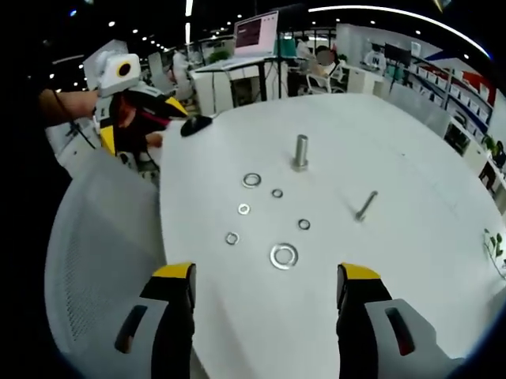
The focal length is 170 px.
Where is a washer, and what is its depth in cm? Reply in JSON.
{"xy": [278, 248], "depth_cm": 20.9}
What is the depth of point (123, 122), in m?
0.200
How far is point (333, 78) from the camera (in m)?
2.423
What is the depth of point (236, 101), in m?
2.260
